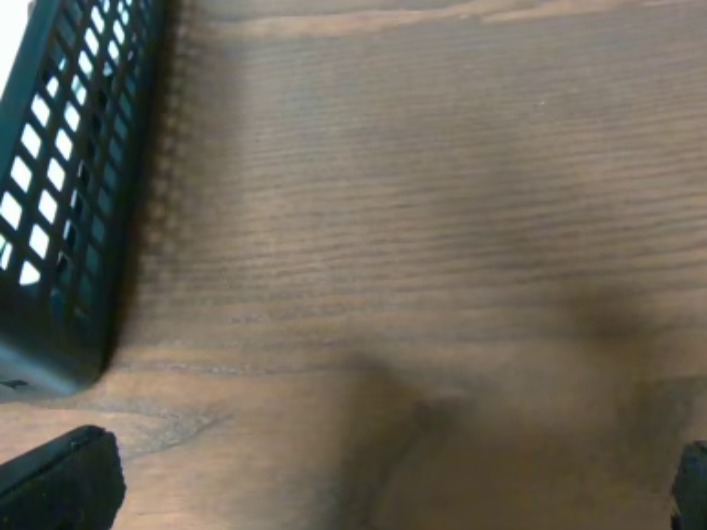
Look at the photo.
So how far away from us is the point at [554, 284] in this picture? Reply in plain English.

Seen from the camera, the point at [554, 284] lies at a depth of 8.0 inches.

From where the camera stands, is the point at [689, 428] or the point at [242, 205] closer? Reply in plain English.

Between the point at [242, 205] and the point at [689, 428], the nearer to the camera turns out to be the point at [689, 428].

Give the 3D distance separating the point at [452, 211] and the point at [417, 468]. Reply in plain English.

The direct distance between the point at [452, 211] and the point at [417, 468] works out to 3.8 inches.

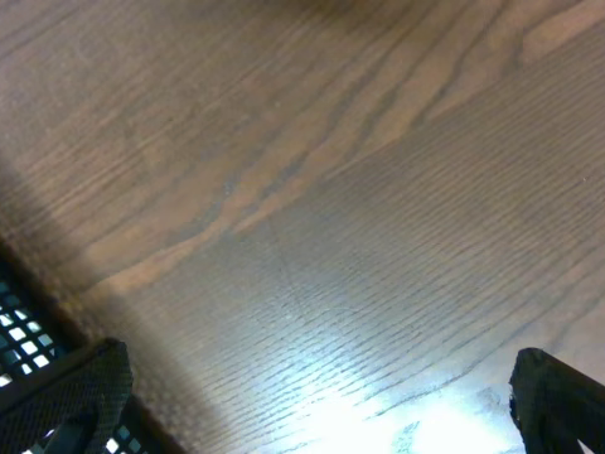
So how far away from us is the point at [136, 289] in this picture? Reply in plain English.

Seen from the camera, the point at [136, 289] lies at a depth of 11.9 inches.

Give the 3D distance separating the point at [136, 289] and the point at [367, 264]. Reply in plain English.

The direct distance between the point at [136, 289] and the point at [367, 264] works out to 6.6 inches.

